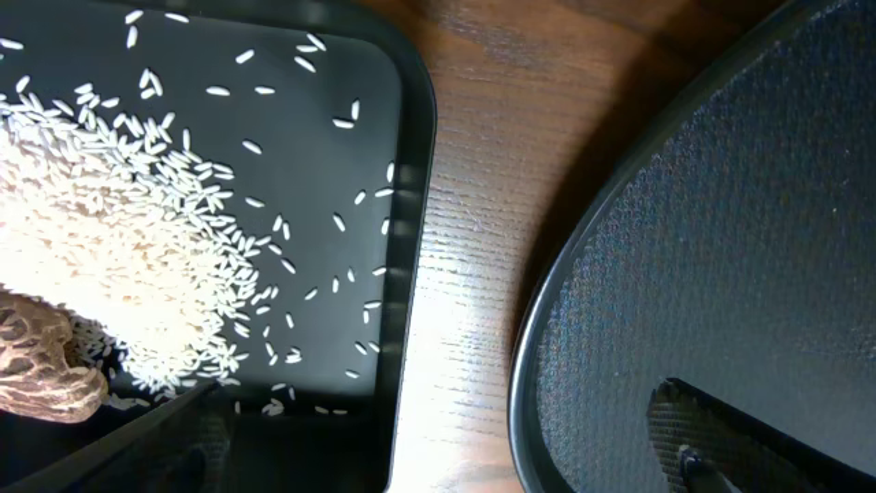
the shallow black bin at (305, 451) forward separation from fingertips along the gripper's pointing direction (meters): 0.066
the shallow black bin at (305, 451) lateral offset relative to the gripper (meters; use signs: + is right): -0.060
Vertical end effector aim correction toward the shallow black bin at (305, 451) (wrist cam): down
